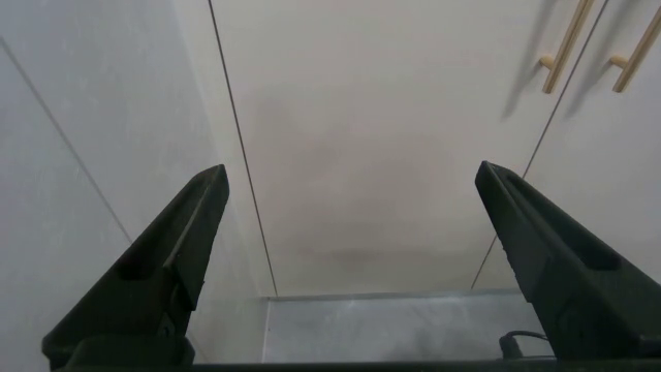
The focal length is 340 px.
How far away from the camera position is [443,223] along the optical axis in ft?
1.81

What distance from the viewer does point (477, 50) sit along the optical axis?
0.34 m

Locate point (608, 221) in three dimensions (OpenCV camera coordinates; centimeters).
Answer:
(48.6, 5.3, 57.3)

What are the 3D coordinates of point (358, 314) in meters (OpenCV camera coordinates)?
(0.070, 0.283, 0.767)

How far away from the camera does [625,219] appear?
0.57 m

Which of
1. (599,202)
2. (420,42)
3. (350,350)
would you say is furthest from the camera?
(350,350)

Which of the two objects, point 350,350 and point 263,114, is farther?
point 350,350

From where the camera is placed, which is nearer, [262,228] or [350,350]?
[262,228]

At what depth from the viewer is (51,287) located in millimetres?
169

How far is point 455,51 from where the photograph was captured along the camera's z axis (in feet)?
1.13

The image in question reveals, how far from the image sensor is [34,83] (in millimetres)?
157

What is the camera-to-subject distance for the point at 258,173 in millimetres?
454

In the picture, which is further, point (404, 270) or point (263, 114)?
point (404, 270)

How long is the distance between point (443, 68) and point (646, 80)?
245mm

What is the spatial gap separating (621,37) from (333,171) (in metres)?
0.34

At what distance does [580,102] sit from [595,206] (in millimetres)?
235

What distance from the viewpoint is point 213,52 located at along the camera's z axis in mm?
330

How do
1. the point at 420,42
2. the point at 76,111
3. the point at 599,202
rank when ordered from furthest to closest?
1. the point at 599,202
2. the point at 420,42
3. the point at 76,111

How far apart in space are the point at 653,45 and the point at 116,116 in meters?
0.52

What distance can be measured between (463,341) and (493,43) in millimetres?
630

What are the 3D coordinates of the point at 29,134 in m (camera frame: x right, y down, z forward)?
(-0.139, -0.026, 0.155)

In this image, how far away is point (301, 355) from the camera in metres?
0.70

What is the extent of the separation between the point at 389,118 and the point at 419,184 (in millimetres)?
127
